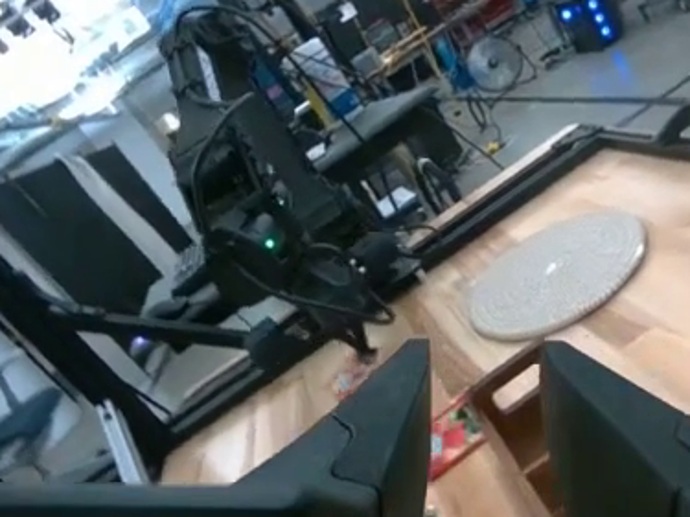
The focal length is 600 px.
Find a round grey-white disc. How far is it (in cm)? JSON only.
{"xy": [551, 280], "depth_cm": 59.5}
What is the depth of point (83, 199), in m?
4.644
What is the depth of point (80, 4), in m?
3.960
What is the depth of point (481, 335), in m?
0.596
